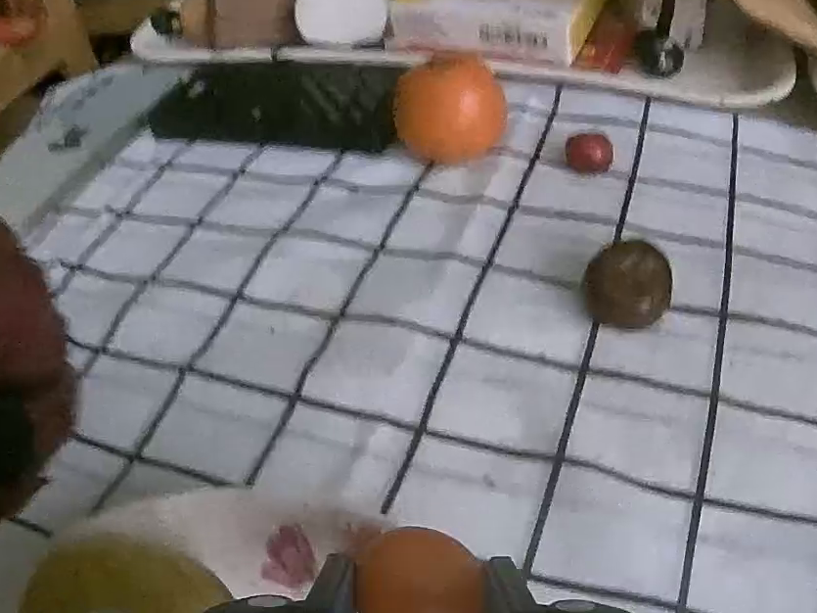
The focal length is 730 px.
Moving your eyes downward from the top of the picture, which do you hit first: the small red fruit at (x=588, y=152) or the brown round fruit at (x=627, y=284)?
the small red fruit

Poking the yellow fruit at (x=116, y=588) so it drifts toward the big orange fruit at (x=451, y=108): right or left side, as the camera sees it?
left

If you rotated the image a half turn, which side of the small red fruit at (x=588, y=152) would the big orange fruit at (x=451, y=108) be on, right or left?
right

If the yellow fruit at (x=116, y=588) were nudged slightly to the left from the camera's view, would the yellow fruit at (x=116, y=588) and the small orange fruit at (x=420, y=588) end up closer together or further apart?
further apart

If you cut the photo in half but wanted to keep the brown round fruit at (x=627, y=284), which half would you keep, right or left?
right

